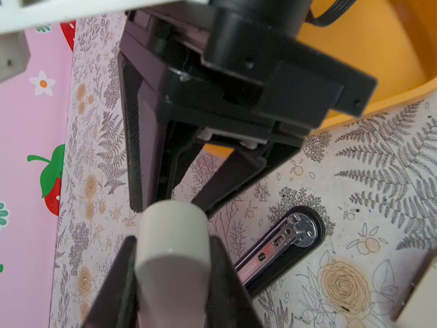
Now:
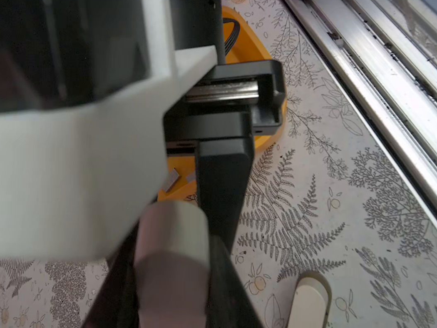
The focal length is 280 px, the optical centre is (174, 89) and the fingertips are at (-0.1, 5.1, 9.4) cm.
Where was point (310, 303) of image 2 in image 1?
out of view
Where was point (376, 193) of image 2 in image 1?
out of view
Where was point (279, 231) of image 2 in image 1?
[410, 198]
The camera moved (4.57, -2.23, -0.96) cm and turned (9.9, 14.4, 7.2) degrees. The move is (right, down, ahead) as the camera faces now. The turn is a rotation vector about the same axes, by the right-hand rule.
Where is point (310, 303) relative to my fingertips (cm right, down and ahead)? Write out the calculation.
Match in image 1: out of view, so can't triangulate
Depth ~ 21.1 cm
Right of the camera ~ 10.4 cm
Down from the camera ~ 15.1 cm
Offset = (right, down, depth) - fingertips = (10.4, 15.1, 21.1) - (-0.1, 5.1, 9.4) = (10.5, 10.0, 11.7) cm
Between the fingers? no
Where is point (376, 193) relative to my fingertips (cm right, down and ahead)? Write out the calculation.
Match in image 1: out of view, so can't triangulate
Depth ~ 24.3 cm
Right of the camera ~ 17.6 cm
Down from the camera ~ 8.4 cm
Offset = (right, down, depth) - fingertips = (17.6, 8.4, 24.3) - (-0.1, 5.1, 9.4) = (17.7, 3.3, 14.9) cm
Between the fingers? no
